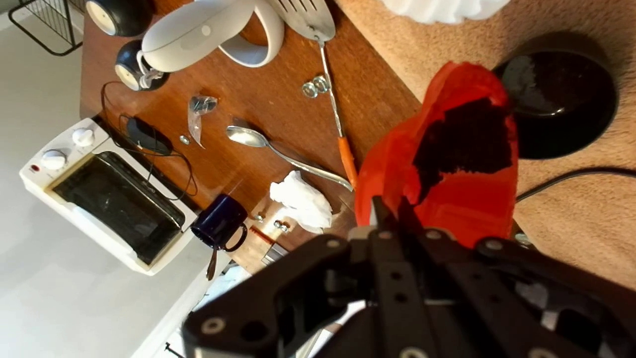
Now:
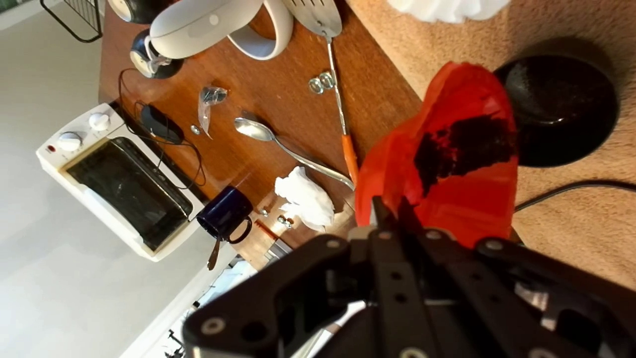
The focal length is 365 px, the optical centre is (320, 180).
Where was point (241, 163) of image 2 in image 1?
[233, 170]
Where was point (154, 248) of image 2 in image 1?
[148, 262]
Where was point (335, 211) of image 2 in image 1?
[332, 212]
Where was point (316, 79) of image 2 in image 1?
[309, 84]
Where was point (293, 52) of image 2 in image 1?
[285, 58]
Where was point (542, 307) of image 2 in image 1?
moved
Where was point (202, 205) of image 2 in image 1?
[195, 214]
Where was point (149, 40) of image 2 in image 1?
[141, 54]
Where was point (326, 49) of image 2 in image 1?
[319, 53]
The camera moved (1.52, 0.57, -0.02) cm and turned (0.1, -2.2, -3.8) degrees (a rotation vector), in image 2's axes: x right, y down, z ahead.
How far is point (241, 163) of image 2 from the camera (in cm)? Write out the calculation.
In image 1: (233, 170)
Lens distortion: small
With the camera's turn undone = (233, 170) rotated by (-0.1, 2.2, 3.8) degrees = (249, 165)
Parallax in x = 249 - 241 = 8 px, too small to triangulate
Depth ≈ 70.5 cm
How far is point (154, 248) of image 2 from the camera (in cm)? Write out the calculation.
In image 1: (148, 262)
Lens distortion: small
With the camera's turn undone = (148, 262) rotated by (-0.1, 2.2, 3.8) degrees = (160, 250)
Parallax in x = 160 - 154 = 6 px, too small to triangulate
Depth ≈ 90.1 cm
